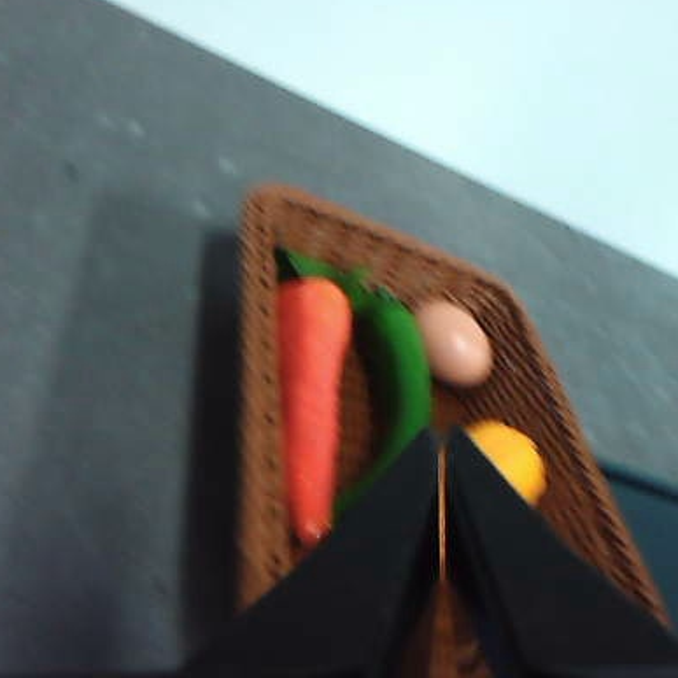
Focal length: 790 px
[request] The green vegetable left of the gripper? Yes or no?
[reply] Yes
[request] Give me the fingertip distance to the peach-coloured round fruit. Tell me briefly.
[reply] 343 mm, roughly.
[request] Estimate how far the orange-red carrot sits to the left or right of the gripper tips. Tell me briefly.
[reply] It's 62 mm left.
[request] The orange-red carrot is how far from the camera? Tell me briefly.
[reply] It's 365 mm away.
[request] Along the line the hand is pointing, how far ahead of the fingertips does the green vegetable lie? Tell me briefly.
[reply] Estimated 264 mm.
